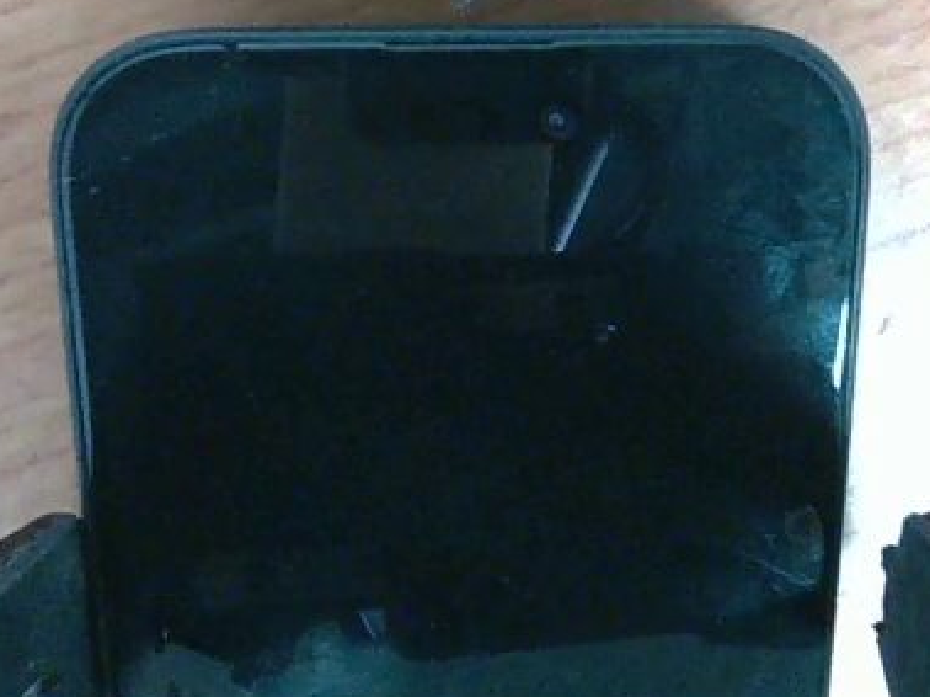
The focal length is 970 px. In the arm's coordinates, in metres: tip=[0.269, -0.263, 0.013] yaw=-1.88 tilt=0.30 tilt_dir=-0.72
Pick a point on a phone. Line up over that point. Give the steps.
Phone: at (466, 328)
Going straight down, the gripper lands at: (495, 574)
Offset right in the picture ≈ -0.003 m
Offset up in the picture ≈ 0.027 m
Picture right, in the arm's axes = (cos(yaw), sin(yaw)) = (cos(-1.88), sin(-1.88)) = (-0.304, -0.953)
Picture up, in the arm's axes = (-sin(yaw), cos(yaw)) = (0.953, -0.304)
Move = offset right · picture right + offset up · picture up = -0.003 · (-0.304, -0.953) + 0.027 · (0.953, -0.304) = (0.027, -0.005) m
Goal = tip + move = (0.269, -0.263) + (0.027, -0.005) = (0.296, -0.268) m
Distance to move = √(0.027² + (-0.005)²) = 0.027 m
Lined up to begin with (within 0.02 m)? 0.027 ≥ 0.02, so no
